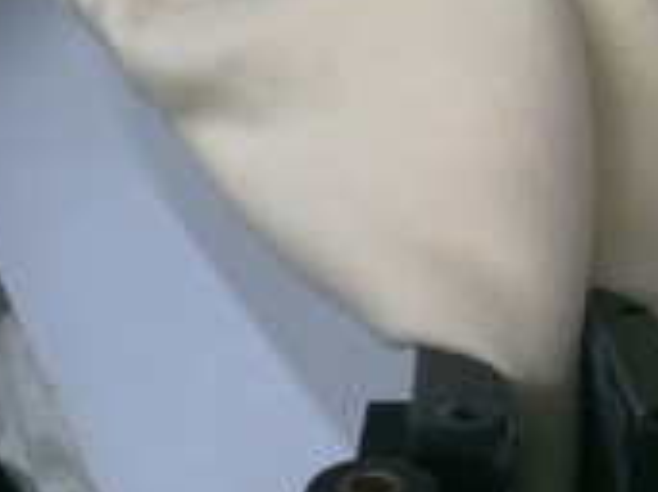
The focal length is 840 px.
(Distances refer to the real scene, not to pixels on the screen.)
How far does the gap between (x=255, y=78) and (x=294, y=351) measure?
8.3 cm

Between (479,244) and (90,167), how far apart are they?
0.635 ft

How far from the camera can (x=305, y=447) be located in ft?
0.557

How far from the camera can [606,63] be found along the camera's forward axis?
3.69 inches

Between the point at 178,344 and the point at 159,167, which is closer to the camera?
the point at 178,344

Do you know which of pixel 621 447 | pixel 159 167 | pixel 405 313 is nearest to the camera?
pixel 621 447

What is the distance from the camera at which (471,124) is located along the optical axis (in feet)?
0.306

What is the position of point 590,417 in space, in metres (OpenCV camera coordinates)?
(0.028, 0.018, 0.085)

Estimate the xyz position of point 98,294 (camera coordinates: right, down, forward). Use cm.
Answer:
(-6.0, 1.3, 23.3)

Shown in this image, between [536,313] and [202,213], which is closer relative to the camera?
[536,313]

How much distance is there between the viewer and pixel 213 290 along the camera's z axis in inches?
8.14

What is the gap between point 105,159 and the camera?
0.261 meters

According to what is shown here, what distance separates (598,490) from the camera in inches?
3.12

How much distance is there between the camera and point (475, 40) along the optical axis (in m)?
0.094

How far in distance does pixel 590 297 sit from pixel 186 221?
0.478 feet

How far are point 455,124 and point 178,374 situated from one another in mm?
125

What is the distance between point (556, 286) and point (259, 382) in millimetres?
107

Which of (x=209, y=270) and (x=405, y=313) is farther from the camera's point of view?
(x=209, y=270)

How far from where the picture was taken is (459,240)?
9.3 cm

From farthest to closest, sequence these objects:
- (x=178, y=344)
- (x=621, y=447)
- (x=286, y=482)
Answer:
(x=178, y=344)
(x=286, y=482)
(x=621, y=447)

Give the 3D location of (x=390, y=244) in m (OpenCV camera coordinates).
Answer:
(0.007, 0.000, 0.097)

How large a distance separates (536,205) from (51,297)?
0.184m

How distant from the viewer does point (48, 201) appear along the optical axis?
269 mm
